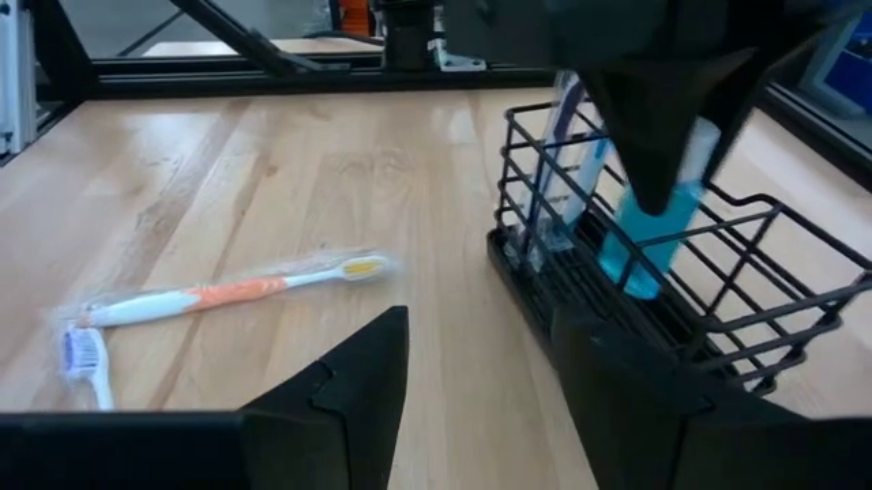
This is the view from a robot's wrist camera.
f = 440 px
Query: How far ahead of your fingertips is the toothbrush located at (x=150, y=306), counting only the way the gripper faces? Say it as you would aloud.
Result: One hundred twenty-nine millimetres.
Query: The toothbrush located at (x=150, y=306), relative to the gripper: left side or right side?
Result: Left.
